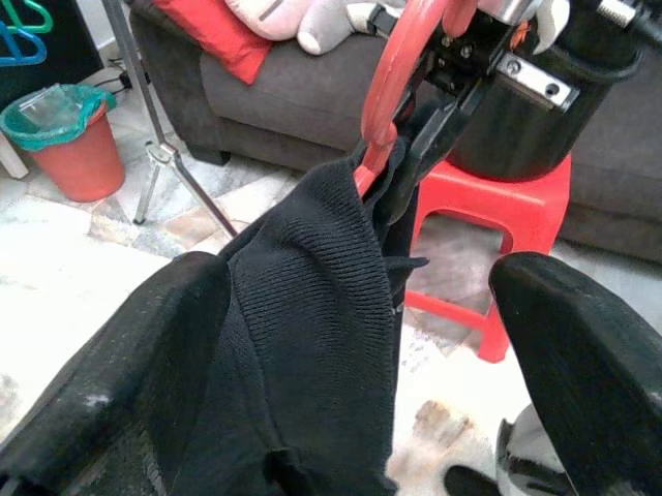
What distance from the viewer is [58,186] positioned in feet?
3.89

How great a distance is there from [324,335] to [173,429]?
0.06m

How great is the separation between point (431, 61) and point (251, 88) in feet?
3.07

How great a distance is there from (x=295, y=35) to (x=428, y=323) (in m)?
0.75

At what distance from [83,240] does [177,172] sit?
42.6 cm

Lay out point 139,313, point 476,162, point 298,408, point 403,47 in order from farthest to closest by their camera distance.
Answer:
point 476,162, point 298,408, point 403,47, point 139,313

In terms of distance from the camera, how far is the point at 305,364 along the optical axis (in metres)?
0.13

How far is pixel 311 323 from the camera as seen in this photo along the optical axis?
0.406 ft

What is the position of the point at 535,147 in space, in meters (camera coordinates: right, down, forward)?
(0.298, -0.148, 0.636)

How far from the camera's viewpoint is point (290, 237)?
120 mm

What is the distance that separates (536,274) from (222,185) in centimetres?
126.7

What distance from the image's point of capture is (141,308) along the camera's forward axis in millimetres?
69

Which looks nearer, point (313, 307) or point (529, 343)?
point (529, 343)

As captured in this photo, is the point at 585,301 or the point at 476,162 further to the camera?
the point at 476,162

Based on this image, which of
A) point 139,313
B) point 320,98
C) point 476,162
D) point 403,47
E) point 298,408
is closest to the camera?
point 139,313

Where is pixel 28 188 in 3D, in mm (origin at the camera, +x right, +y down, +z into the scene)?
(-944, -168, 1257)

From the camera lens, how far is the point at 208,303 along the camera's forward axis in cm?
8.6

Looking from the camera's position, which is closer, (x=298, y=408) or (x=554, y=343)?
(x=554, y=343)

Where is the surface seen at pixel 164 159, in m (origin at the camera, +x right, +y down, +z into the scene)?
(-0.376, -0.183, 0.901)

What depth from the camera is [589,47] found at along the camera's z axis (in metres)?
0.50

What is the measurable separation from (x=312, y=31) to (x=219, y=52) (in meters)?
0.23

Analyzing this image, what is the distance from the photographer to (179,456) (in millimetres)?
71

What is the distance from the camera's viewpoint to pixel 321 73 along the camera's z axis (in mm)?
996
